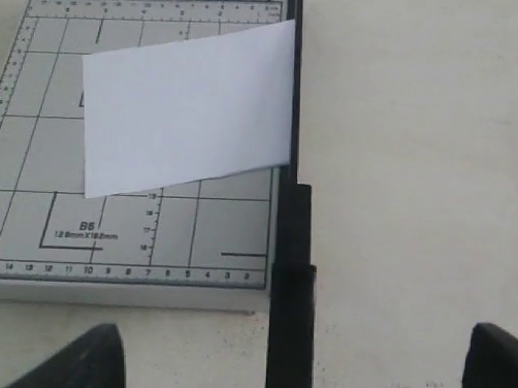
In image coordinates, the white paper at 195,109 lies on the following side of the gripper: left.
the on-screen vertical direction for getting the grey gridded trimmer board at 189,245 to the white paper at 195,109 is up
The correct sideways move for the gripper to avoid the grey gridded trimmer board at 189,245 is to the right.
